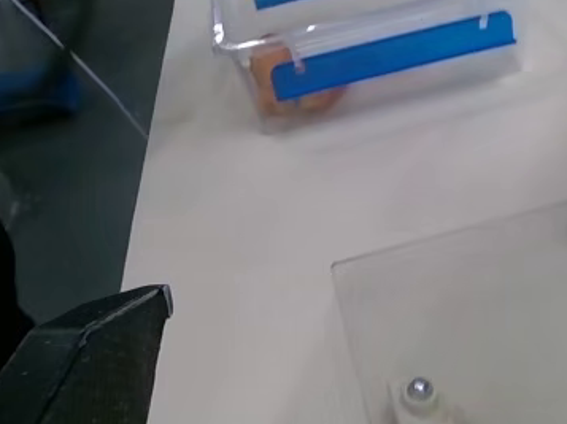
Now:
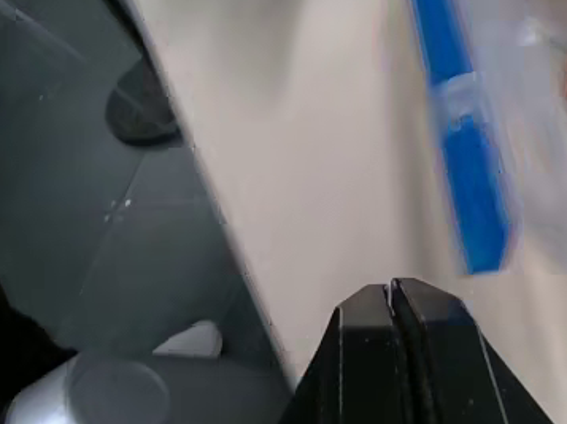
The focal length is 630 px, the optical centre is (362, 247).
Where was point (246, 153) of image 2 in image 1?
hidden
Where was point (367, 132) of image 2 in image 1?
[234, 312]
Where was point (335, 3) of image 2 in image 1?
[273, 196]
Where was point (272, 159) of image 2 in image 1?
hidden
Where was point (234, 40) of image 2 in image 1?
[194, 197]
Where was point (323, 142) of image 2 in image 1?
[204, 307]
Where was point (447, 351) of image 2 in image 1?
on the gripper
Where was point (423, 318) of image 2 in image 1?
on the gripper
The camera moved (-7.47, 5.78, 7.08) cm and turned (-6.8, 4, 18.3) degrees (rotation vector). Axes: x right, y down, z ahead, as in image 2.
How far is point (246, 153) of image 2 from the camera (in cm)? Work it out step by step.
In image 1: hidden, so can't triangulate
Estimated depth ≈ 23.7 cm
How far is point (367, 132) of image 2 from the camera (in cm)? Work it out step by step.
In image 1: (234, 312)
Lens distortion: small
Corrected for the turn = (234, 312) rotated by (6.8, -4, -18.3) degrees = (205, 283)
Disparity in x = 205 − 367 = -162 px
Pixels from centre = 205 − 362 = -157 px
Depth = (focal length × move right − pixels from centre × move ahead) ÷ disparity = (630 × (-7.47) − (-157) × 7.08) ÷ (-162) = (-4706.1 − (-1111.56)) ÷ (-162) = -3594.54 ÷ (-162) = 22.2 cm
